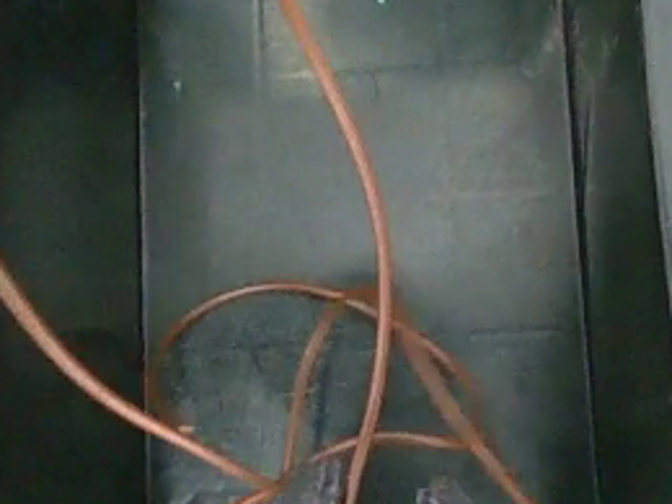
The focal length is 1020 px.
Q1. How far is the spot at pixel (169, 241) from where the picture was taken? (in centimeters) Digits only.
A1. 23.2

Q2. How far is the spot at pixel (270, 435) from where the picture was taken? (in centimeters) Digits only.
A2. 22.0

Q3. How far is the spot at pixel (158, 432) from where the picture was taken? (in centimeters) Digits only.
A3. 21.6

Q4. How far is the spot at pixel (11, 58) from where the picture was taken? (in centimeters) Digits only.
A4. 17.3

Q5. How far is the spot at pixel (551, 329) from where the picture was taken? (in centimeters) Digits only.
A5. 21.7

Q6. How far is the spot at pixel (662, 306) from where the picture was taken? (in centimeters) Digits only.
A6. 14.8

